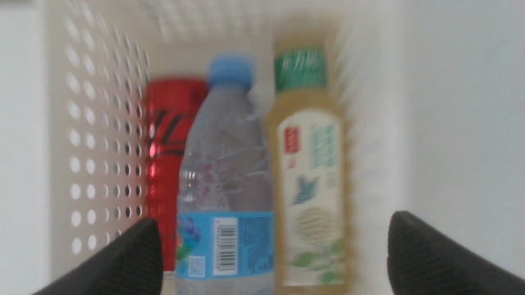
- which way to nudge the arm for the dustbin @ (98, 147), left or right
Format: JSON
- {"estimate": "left"}
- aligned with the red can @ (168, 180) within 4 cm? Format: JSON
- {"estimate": false}
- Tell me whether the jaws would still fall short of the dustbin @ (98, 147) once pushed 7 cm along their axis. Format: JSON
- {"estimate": true}
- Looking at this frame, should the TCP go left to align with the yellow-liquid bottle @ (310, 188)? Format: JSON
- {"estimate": false}
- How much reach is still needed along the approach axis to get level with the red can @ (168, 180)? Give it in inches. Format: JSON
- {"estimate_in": 6.3}
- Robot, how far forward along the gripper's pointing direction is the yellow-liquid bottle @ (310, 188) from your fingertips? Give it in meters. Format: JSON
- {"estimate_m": 0.116}
